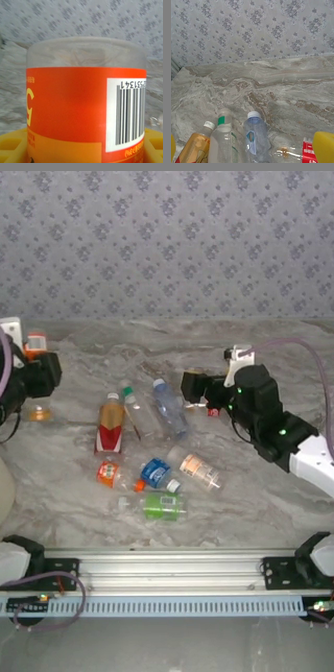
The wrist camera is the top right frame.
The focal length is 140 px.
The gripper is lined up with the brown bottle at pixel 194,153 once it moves 4.4 inches left and 8.2 inches down.
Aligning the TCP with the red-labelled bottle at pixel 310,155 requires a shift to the right.
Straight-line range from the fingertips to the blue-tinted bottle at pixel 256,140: 10.5 inches.
